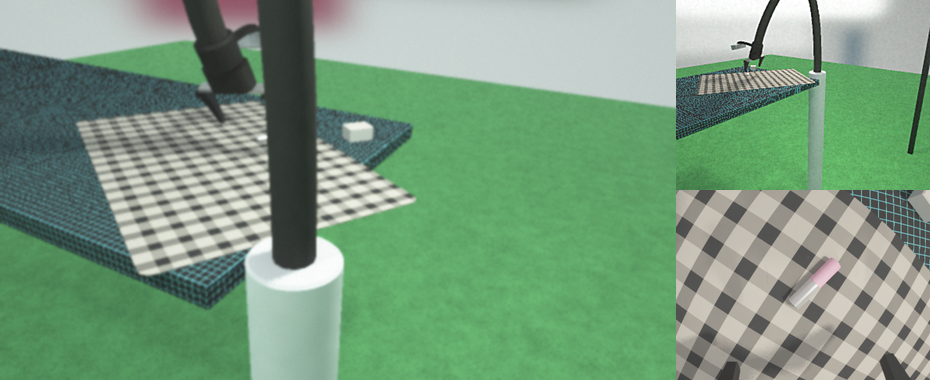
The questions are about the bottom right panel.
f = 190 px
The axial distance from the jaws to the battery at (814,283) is 1.9 inches.
